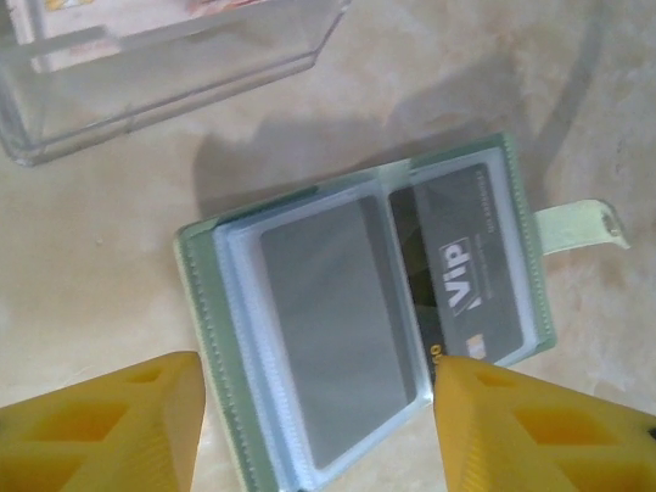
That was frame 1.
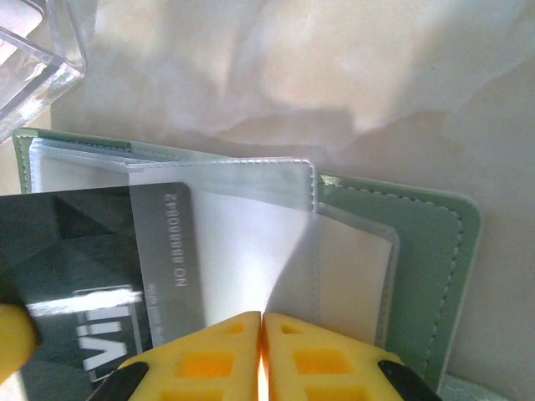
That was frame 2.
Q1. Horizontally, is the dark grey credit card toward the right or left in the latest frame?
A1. Left

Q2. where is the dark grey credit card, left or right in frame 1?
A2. Right

